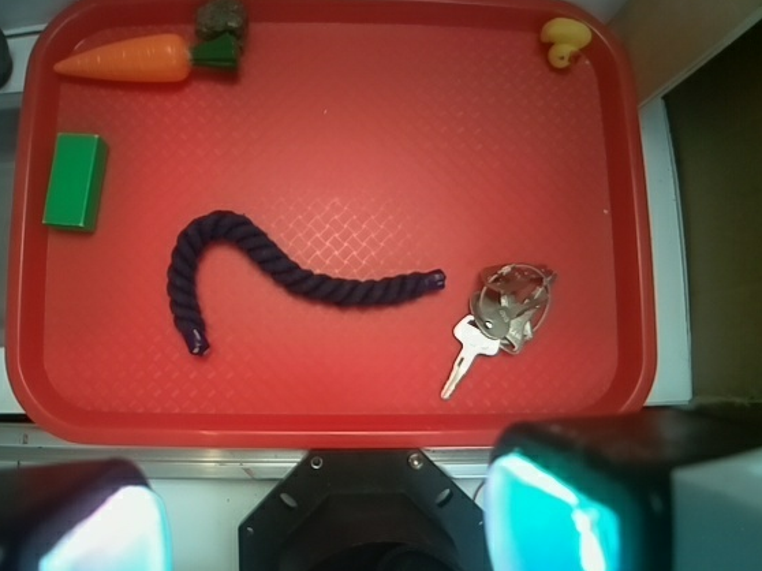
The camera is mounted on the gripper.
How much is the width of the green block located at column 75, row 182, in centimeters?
3.2 centimeters
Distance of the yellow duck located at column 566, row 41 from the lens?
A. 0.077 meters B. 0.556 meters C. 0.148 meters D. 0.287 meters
D
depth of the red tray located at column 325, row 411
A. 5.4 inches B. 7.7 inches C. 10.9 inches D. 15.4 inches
C
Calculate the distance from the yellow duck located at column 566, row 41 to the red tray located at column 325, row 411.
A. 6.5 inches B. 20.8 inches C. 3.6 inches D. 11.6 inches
D
